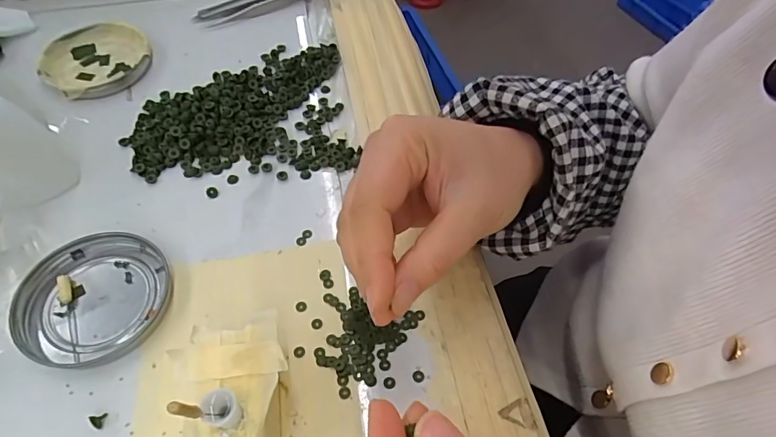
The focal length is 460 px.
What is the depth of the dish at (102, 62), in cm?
36.2
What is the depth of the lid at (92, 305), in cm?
25.4
